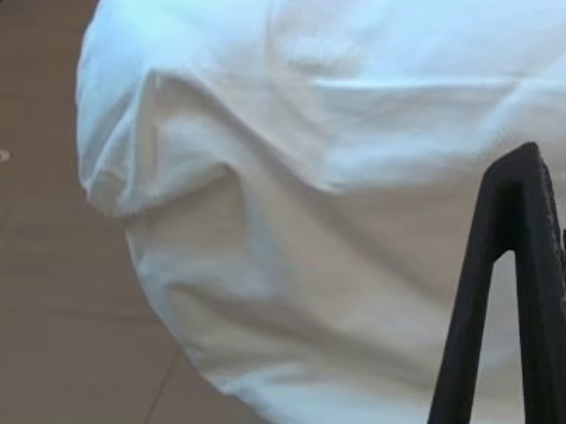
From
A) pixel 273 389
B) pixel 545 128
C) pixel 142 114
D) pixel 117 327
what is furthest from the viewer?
pixel 117 327

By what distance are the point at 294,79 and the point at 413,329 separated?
5.96 inches

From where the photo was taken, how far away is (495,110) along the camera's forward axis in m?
0.42

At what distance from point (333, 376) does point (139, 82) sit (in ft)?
0.65

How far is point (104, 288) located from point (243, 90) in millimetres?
686

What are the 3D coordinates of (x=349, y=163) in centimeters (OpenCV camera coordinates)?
(3.3, -2.4, 45.5)

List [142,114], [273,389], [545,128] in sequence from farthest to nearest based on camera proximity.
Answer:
[273,389], [142,114], [545,128]

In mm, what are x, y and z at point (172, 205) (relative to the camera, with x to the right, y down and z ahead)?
(-56, -3, 506)

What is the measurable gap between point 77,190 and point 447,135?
0.87m

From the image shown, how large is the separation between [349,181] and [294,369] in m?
0.15

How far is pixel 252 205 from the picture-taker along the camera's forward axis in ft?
1.58

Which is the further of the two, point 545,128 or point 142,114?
point 142,114

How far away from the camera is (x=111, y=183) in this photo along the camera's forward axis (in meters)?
0.51

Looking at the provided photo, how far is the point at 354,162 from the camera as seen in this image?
0.45 metres

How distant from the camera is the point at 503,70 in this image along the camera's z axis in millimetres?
420

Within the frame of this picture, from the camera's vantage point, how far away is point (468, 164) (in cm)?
42.9

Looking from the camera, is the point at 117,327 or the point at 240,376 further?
the point at 117,327

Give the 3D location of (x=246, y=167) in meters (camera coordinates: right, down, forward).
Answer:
(-0.017, -0.022, 0.473)

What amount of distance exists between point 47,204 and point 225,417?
1.369ft

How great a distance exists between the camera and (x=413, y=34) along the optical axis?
44.3 cm

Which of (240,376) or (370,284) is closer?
(370,284)

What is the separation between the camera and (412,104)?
0.44 m

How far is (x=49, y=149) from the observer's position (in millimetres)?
1302
